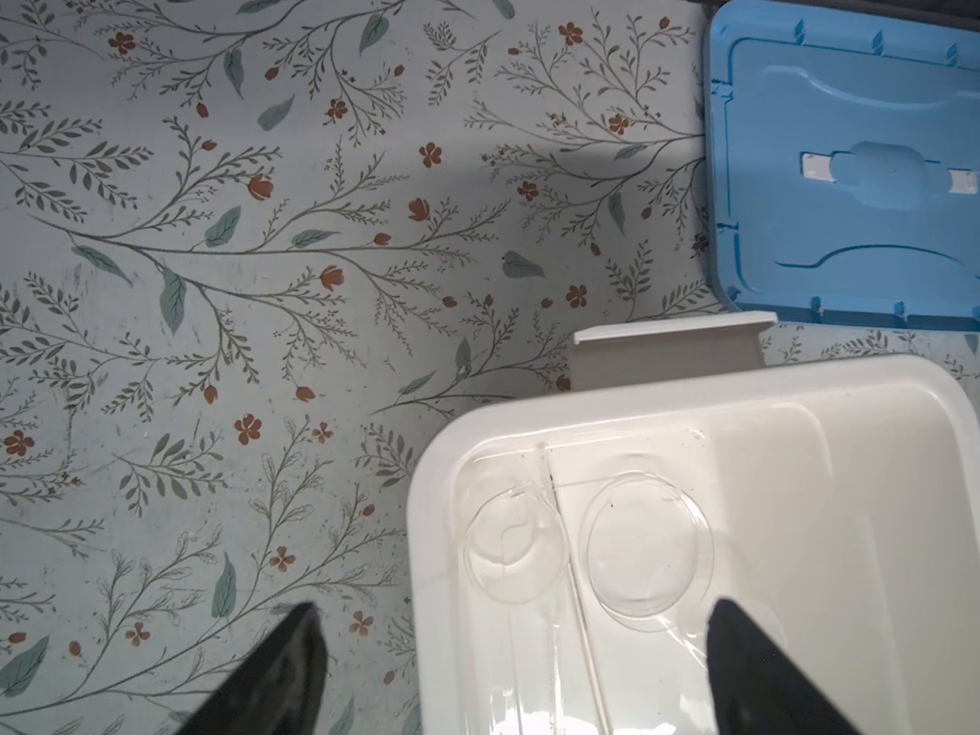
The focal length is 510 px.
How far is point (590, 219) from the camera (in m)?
0.38
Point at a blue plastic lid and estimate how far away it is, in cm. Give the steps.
Position in the image: (889, 144)
Edges: (887, 325), (903, 21)
Apparent size = sqrt((903 - 887)^2 + (325 - 21)^2) = 304 px
True size ≈ 24.7 cm
Distance = focal length * true size / apparent size = 510 * 24.7 / 304 = 41.4 cm
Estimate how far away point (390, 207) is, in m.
0.36
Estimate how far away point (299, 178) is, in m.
0.35
